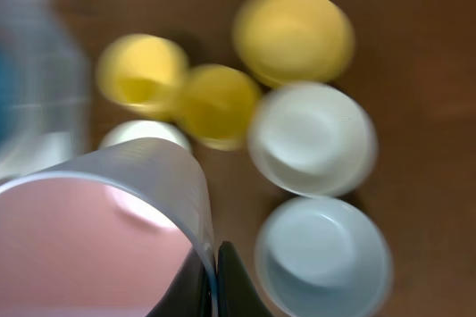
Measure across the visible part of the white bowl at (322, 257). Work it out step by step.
Physical size ≈ 12.4 cm
Opposite edges: (255, 259), (390, 259)
Size in pixels = 390 − 255 = 135 px
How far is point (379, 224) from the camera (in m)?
0.316
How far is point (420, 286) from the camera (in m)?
0.301
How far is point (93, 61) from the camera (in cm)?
39.1
